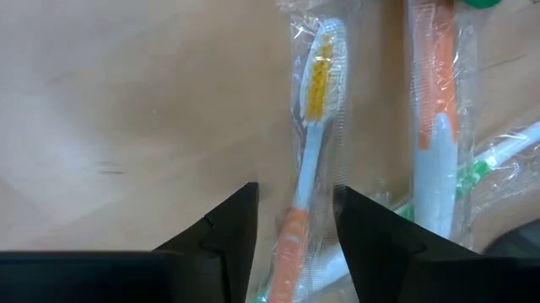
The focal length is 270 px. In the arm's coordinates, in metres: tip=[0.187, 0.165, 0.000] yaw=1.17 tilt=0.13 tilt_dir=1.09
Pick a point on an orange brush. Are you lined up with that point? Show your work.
Orange brush: pixel (305, 169)
Spot straight below the gripper: (296, 199)
Error right in the image ≈ 0.003 m
Error up in the image ≈ 0.014 m
Image right, in the arm's axes = (cos(yaw), sin(yaw)) = (cos(1.17), sin(1.17)) = (0.390, 0.921)
Image up, in the arm's axes = (-sin(yaw), cos(yaw)) = (-0.921, 0.390)
Move = error right × image right + error up × image up = 0.003 × (0.390, 0.921) + 0.014 × (-0.921, 0.390) = (-0.012, 0.008) m
Goal = tip + move = (0.187, 0.165) + (-0.012, 0.008) = (0.175, 0.173) m
Distance to move = √((-0.012)² + 0.008²) = 0.014 m
Lined up (within 0.02 m)? 0.014 < 0.02, so yes
